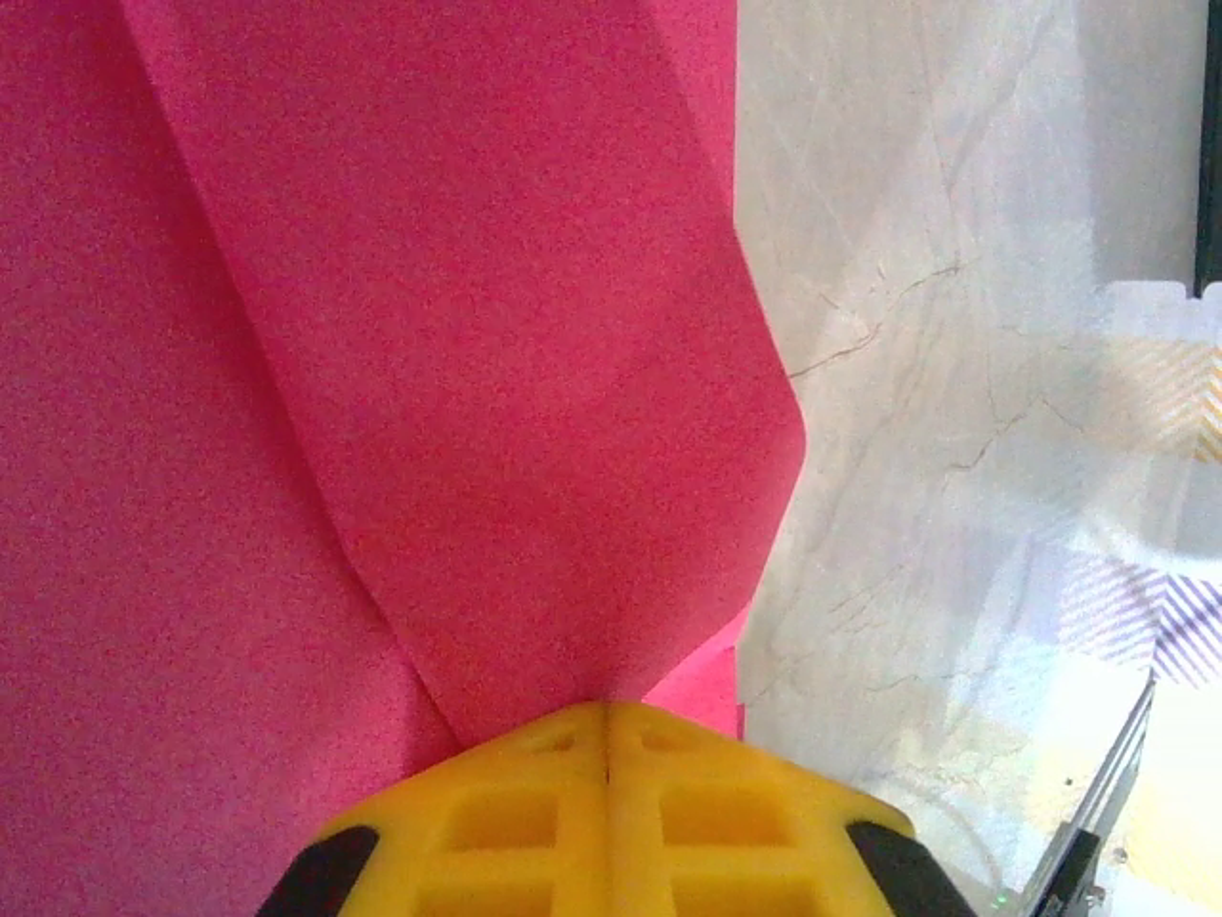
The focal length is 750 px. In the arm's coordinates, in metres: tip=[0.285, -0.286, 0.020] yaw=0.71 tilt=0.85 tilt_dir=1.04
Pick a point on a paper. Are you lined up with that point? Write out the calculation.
Paper: pixel (478, 383)
Where the gripper would land if it went straight down: (588, 735)
Error right in the image ≈ -0.017 m
Error up in the image ≈ 0.046 m
Image right, in the arm's axes = (cos(yaw), sin(yaw)) = (cos(0.71), sin(0.71)) = (0.758, 0.652)
Image up, in the arm's axes = (-sin(yaw), cos(yaw)) = (-0.652, 0.758)
Move = error right · image right + error up · image up = -0.017 · (0.758, 0.652) + 0.046 · (-0.652, 0.758) = (-0.043, 0.024) m
Goal = tip + move = (0.285, -0.286) + (-0.043, 0.024) = (0.242, -0.262) m
Length of the move = √((-0.043)² + 0.024²) = 0.049 m
Lined up (within 0.02 m)? 0.049 ≥ 0.02, so no
